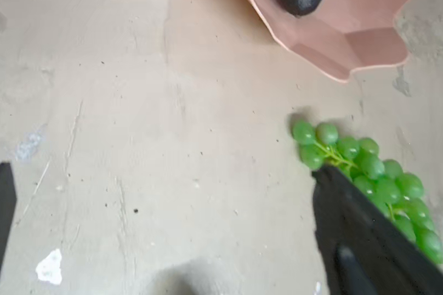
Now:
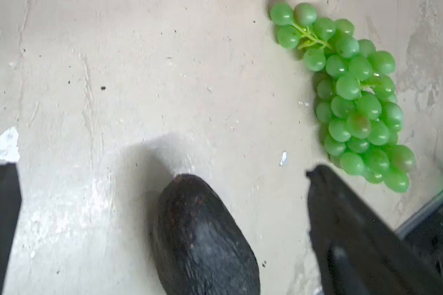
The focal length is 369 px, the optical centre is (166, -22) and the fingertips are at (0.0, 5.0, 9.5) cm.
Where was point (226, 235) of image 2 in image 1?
out of view
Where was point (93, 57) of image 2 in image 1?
[127, 180]
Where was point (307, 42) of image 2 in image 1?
[331, 162]
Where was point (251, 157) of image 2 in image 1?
[282, 287]
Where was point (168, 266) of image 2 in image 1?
out of view
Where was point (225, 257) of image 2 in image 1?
out of view
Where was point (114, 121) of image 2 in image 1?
[145, 244]
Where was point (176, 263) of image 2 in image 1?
out of view
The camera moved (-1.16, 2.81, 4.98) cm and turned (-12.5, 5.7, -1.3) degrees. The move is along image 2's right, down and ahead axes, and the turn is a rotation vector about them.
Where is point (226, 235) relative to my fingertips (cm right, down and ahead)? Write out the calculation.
In image 1: out of view, so can't triangulate
Estimated depth ≈ 21.1 cm
Right of the camera ≈ 3.5 cm
Down from the camera ≈ 13.8 cm
From the fingertips = (right, down, depth) - fingertips = (3.5, 13.8, 21.1) - (0.0, 5.0, 9.5) = (3.5, 8.8, 11.6) cm
Between the fingers? no
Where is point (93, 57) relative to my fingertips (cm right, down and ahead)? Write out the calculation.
In image 1: (127, 180)
Lens distortion: small, but non-square pixels can throw off triangulation
Estimated depth ≈ 23.5 cm
Right of the camera ≈ -4.6 cm
Down from the camera ≈ 4.7 cm
From the fingertips = (right, down, depth) - fingertips = (-4.6, 4.7, 23.5) - (0.0, 5.0, 9.5) = (-4.6, -0.3, 14.0) cm
Between the fingers? no
